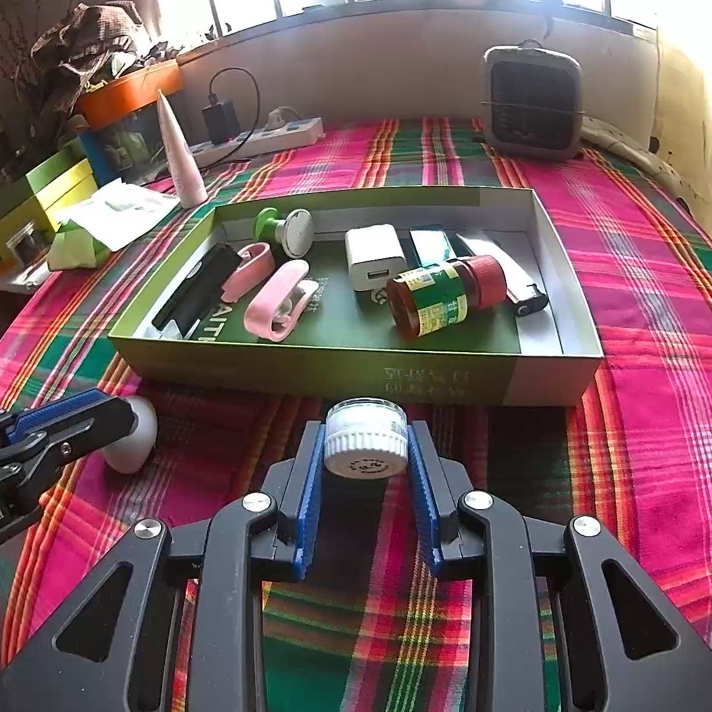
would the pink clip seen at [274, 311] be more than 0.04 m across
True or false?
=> False
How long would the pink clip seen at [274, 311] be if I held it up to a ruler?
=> 0.047 m
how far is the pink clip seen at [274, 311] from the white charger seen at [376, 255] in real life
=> 0.065 m
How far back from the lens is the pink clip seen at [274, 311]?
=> 0.179 m
